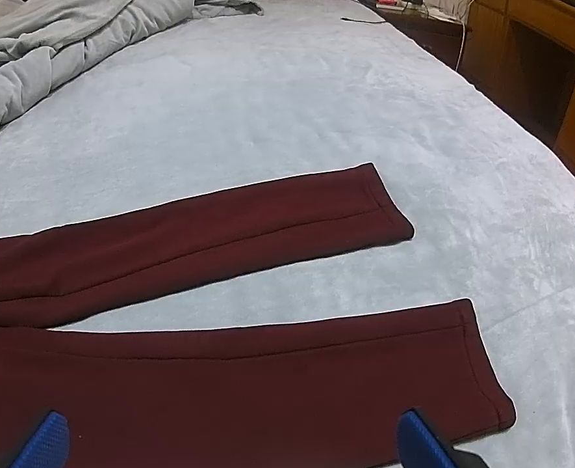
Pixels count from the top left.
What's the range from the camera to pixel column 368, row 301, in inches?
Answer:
Depth: 14.5 in.
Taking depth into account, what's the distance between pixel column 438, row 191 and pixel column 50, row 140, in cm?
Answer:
roughly 67.5 cm
